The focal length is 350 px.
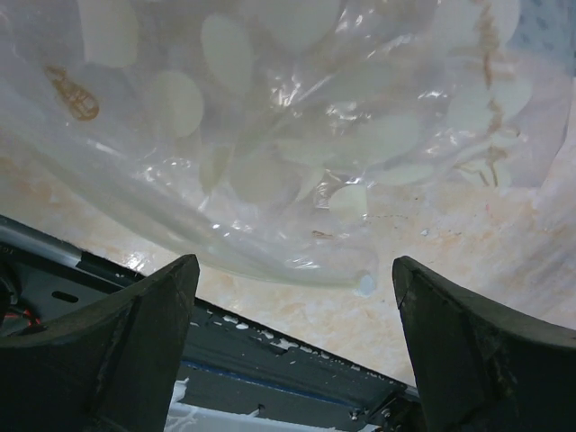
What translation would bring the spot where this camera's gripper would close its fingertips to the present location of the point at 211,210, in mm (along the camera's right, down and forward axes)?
(-56, -23, 88)

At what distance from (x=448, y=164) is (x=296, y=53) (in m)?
0.159

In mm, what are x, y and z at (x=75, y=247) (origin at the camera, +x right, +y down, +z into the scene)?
(-138, 20, 221)

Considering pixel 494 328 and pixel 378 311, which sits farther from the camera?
pixel 378 311

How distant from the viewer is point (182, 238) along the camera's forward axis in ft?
0.799

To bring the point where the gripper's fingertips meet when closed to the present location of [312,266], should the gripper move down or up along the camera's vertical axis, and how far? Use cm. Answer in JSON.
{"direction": "down", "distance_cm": 2.4}

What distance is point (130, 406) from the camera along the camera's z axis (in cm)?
9.0

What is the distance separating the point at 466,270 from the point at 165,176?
328mm

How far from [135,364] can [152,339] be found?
11mm

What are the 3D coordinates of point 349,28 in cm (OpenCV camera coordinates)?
(3.2, -10.7, 19.8)

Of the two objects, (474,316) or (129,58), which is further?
(129,58)

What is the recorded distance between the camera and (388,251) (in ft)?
1.056

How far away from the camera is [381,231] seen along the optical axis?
30.3 centimetres

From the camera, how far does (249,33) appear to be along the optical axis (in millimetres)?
183

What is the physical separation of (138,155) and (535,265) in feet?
1.505

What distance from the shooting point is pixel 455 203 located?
0.313 meters

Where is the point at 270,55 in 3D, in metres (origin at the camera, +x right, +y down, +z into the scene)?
(-0.012, -0.089, 0.192)

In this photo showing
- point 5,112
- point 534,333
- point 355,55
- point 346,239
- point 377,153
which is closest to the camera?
point 534,333

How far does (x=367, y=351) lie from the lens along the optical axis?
41.7 centimetres

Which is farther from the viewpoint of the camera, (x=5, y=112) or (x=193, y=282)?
(x=5, y=112)

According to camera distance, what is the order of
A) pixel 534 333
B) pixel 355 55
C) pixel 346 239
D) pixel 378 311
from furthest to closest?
pixel 378 311
pixel 346 239
pixel 355 55
pixel 534 333

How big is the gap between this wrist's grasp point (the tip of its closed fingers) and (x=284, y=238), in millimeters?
124

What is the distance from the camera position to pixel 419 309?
0.114 metres

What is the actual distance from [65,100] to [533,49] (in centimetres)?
29.8

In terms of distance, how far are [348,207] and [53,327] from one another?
22.3cm

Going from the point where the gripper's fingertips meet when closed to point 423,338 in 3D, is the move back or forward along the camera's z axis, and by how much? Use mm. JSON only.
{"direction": "back", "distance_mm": 38}

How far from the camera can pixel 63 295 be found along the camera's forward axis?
0.230 meters
